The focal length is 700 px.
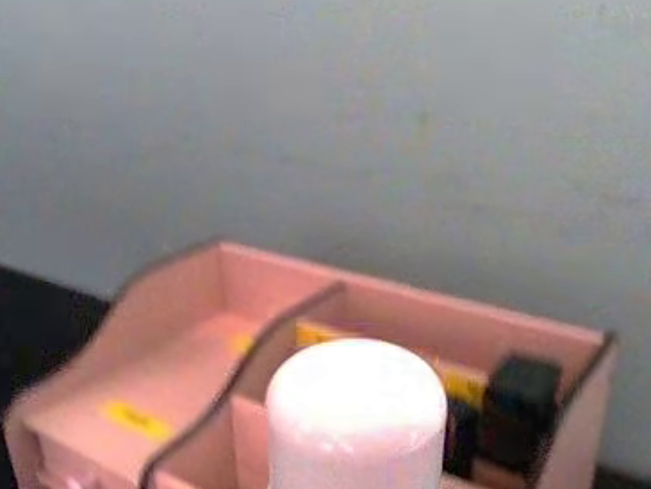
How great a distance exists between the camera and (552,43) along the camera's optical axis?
42.8cm

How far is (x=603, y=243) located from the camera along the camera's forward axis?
44.3cm

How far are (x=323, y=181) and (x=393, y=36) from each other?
121mm

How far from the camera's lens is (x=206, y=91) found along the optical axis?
23.28 inches

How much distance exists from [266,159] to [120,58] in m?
0.17

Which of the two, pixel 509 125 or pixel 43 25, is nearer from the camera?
pixel 509 125

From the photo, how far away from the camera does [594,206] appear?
43.9 cm

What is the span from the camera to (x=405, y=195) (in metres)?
0.51

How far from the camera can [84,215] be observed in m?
0.73

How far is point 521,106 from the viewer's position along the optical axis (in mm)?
448

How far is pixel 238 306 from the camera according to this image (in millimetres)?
510

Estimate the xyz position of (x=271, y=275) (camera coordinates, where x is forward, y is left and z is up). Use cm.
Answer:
(48.0, 3.6, -2.2)

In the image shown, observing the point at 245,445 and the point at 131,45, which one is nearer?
the point at 245,445

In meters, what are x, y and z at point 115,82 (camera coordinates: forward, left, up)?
(0.648, 0.190, 0.144)

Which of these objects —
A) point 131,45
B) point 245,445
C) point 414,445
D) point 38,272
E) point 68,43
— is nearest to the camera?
point 414,445

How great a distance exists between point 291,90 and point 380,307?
0.651 ft

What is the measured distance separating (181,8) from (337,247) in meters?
0.23

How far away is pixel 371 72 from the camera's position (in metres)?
0.50

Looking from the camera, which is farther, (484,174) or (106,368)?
(484,174)

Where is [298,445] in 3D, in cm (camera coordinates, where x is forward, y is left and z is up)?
(11.7, 0.5, -3.4)

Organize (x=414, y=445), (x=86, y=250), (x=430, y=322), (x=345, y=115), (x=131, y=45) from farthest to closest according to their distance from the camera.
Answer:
(x=86, y=250)
(x=131, y=45)
(x=345, y=115)
(x=430, y=322)
(x=414, y=445)

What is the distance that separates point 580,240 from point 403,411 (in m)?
0.37

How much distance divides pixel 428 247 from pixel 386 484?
0.41 metres
